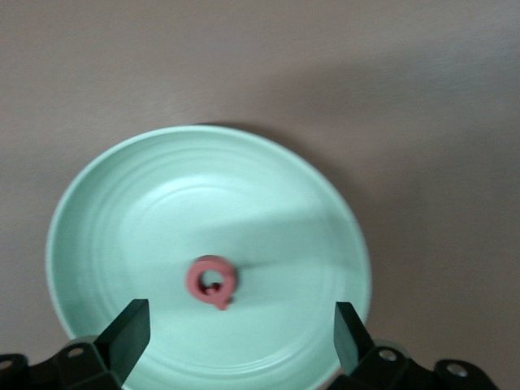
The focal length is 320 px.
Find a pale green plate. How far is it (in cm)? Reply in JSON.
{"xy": [82, 203], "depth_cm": 19.2}
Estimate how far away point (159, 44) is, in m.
0.18
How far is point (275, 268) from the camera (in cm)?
21.1
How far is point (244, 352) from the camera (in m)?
0.23
